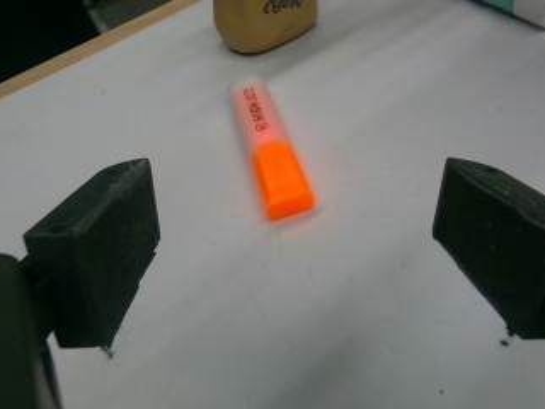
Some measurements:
### Report the depth value at the orange highlighter near column 273, row 149. Answer in centimetres.
About 19.5 cm

### What distance is the spot at pixel column 487, row 259 from the camera at, in centimetres?
About 8.2 cm

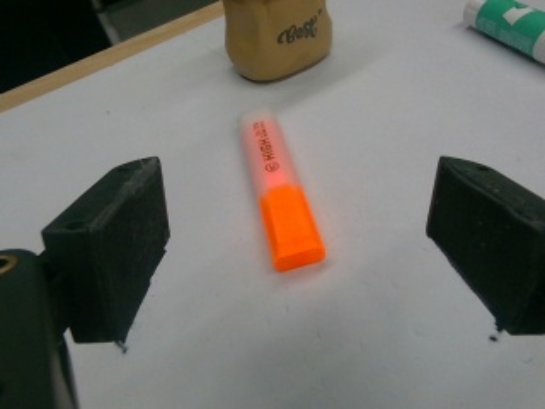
### Report the depth value at the highlighter near column 281, row 195. Answer in centimetres.
About 18.6 cm

### What distance is the spot at pixel column 133, row 96 from the camera at, in centimetres?
About 30.8 cm

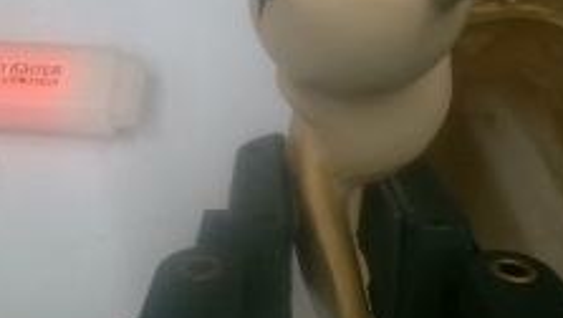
### Report the depth value at the spot at pixel column 18, row 228. Answer in centimetres.
About 14.8 cm

### What distance is the spot at pixel column 425, row 34 from the camera at, in centimetres?
About 6.6 cm

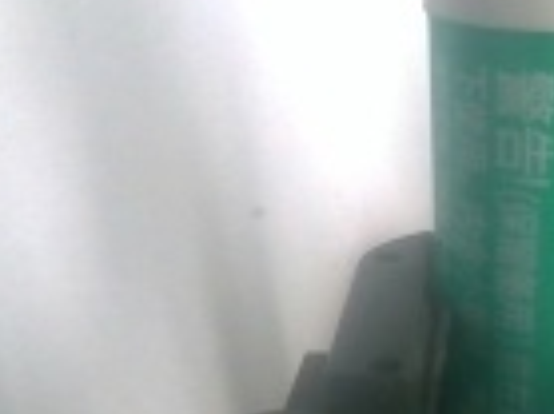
### Report the depth value at the spot at pixel column 356, row 125. Answer in centimetres.
About 20.8 cm

### What distance is the spot at pixel column 141, row 125 from the camera at, in centimetres?
About 14.8 cm

